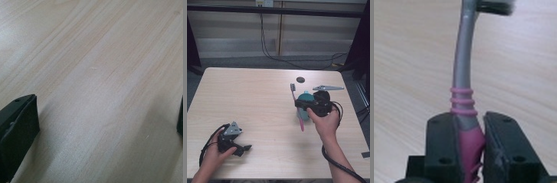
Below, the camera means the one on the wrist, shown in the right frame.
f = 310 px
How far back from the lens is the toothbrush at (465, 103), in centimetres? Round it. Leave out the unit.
10
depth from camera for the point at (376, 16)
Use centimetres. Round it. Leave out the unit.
53
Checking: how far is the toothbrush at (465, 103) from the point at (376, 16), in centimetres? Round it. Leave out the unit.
48
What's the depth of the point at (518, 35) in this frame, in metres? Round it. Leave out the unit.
0.40
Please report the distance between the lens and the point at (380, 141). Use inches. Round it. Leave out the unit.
13
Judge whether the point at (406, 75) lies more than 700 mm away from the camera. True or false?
false
